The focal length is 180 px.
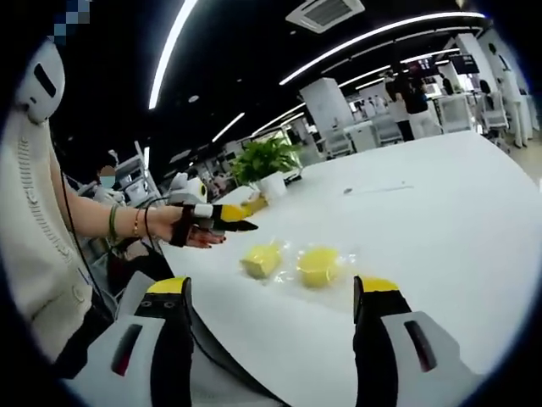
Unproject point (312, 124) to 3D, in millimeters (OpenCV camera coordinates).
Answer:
(1344, -2505, 5436)

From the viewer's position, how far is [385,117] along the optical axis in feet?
7.859

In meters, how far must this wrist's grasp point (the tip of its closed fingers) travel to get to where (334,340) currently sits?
0.162

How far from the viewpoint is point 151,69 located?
1.517 m

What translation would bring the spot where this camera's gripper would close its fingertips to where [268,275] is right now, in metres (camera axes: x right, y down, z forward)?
(-0.019, 0.119, 0.263)

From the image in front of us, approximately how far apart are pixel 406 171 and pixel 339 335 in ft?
1.895

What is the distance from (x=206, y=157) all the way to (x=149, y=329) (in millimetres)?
6074

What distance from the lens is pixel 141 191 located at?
6.667ft

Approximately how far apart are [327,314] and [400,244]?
0.615 feet

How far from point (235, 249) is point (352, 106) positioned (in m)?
6.104

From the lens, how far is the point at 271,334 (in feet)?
0.760

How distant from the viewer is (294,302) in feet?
0.926

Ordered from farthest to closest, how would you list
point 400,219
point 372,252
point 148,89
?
point 148,89, point 400,219, point 372,252

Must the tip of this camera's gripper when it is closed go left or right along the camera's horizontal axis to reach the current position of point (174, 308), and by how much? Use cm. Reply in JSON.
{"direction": "left", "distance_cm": 6.1}

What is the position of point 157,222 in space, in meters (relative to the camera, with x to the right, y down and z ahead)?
(-0.224, 0.044, 0.294)

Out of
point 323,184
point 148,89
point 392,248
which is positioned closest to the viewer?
point 392,248

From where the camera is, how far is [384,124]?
2.449 metres

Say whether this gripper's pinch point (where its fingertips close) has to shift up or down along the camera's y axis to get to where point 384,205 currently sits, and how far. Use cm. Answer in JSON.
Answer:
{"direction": "up", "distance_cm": 4.1}

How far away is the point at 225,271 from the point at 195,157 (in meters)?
5.779

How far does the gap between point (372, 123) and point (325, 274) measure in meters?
3.237

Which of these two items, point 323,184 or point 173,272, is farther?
point 323,184

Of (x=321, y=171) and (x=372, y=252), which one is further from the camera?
(x=321, y=171)

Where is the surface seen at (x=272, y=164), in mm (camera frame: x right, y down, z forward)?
(0, -178, 870)

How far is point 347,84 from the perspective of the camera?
4895 millimetres

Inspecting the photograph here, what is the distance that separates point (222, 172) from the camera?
18.798 feet

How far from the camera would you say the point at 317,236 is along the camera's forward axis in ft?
1.465

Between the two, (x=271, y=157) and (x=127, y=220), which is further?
(x=271, y=157)
